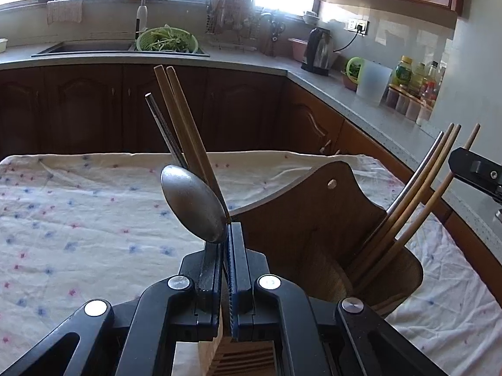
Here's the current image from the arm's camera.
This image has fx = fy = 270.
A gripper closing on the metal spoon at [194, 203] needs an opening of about 0.02 m.
